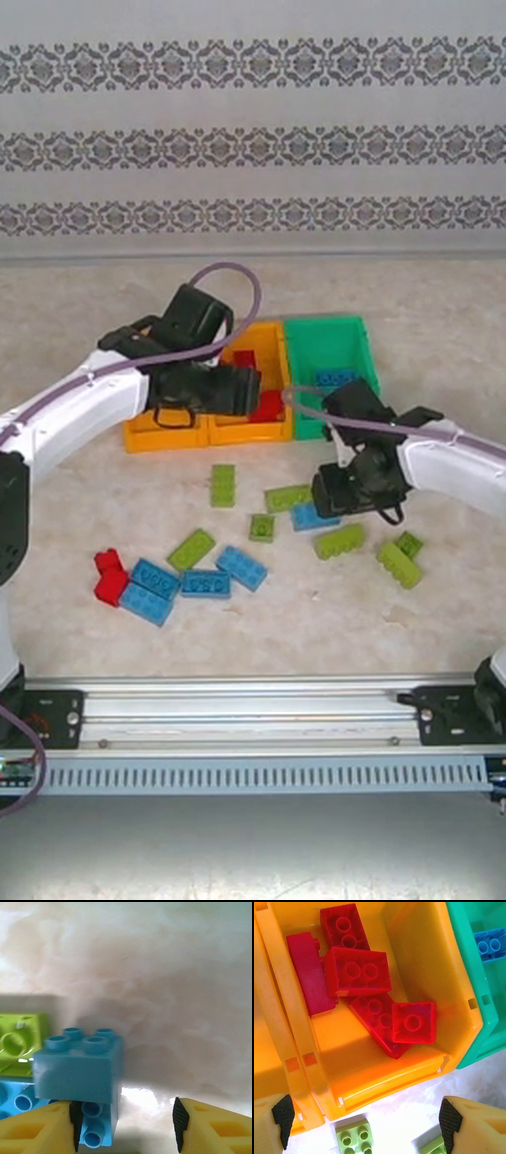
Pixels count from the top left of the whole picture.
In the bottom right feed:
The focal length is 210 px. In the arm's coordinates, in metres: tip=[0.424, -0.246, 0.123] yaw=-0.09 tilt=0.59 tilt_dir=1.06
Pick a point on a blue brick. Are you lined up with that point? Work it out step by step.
Blue brick: at (492, 945)
Where the gripper would land: (337, 1075)
Error right in the image ~ 0.160 m
Error up in the image ~ 0.135 m
Image right, in the arm's axes = (cos(yaw), sin(yaw)) = (cos(-0.09), sin(-0.09)) = (0.996, -0.090)
Image up, in the arm's axes = (-sin(yaw), cos(yaw)) = (0.090, 0.996)
Move = error right * image right + error up * image up = 0.160 * (0.996, -0.090) + 0.135 * (0.090, 0.996) = (0.172, 0.120) m
New position = tip + move = (0.424, -0.246) + (0.172, 0.120) = (0.596, -0.126) m
Length of the move = sqrt(0.172**2 + 0.120**2) = 0.210 m
Lined up (within 0.02 m)? 0.210 >= 0.02, so no
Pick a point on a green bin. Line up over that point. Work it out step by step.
Green bin: at (494, 1007)
Where the gripper would land: (337, 1075)
Error right in the image ~ 0.098 m
Error up in the image ~ 0.054 m
Image right, in the arm's axes = (cos(yaw), sin(yaw)) = (cos(-0.09), sin(-0.09)) = (0.996, -0.090)
Image up, in the arm's axes = (-sin(yaw), cos(yaw)) = (0.090, 0.996)
Move = error right * image right + error up * image up = 0.098 * (0.996, -0.090) + 0.054 * (0.090, 0.996) = (0.102, 0.045) m
New position = tip + move = (0.424, -0.246) + (0.102, 0.045) = (0.526, -0.201) m
Length of the move = sqrt(0.102**2 + 0.045**2) = 0.111 m
Lined up already (within 0.02 m)? 0.111 >= 0.02, so no
